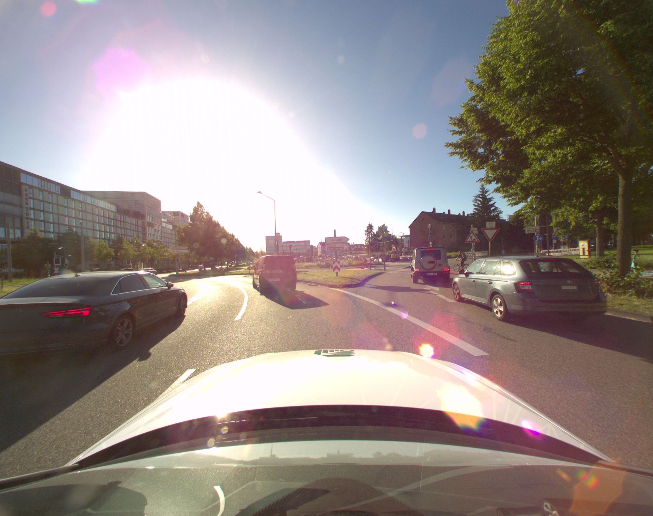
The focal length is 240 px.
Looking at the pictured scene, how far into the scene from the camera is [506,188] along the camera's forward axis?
1019cm

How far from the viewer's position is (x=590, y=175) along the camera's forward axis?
1040 cm

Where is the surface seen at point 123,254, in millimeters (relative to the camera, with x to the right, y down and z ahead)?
(-56685, -687, 66649)

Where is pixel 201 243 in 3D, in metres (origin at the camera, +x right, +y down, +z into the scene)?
(-25.94, -2.58, 48.76)

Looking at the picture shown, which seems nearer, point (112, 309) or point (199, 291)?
point (112, 309)

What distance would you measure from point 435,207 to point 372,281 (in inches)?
2546

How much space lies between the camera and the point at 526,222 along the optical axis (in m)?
65.0

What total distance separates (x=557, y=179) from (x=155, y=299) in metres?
14.4

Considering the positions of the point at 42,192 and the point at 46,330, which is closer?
the point at 46,330

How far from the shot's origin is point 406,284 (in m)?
12.5

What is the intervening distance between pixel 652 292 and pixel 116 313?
518 inches

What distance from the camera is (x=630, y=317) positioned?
533 cm

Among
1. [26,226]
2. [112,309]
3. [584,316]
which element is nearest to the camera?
[112,309]

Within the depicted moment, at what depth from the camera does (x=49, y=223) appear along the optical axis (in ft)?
237

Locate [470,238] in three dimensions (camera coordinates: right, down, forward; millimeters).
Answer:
(8763, -1101, 15295)

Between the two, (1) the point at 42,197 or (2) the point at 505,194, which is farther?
(1) the point at 42,197

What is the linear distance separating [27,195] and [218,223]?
5923cm

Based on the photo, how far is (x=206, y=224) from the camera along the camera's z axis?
5039 centimetres

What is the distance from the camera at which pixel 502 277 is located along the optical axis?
17.6 ft

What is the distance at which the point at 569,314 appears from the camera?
5.30 meters

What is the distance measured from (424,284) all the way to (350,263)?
26.5 metres

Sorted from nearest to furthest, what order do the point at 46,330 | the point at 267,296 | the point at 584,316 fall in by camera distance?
the point at 46,330 → the point at 584,316 → the point at 267,296

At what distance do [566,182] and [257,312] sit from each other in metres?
13.5
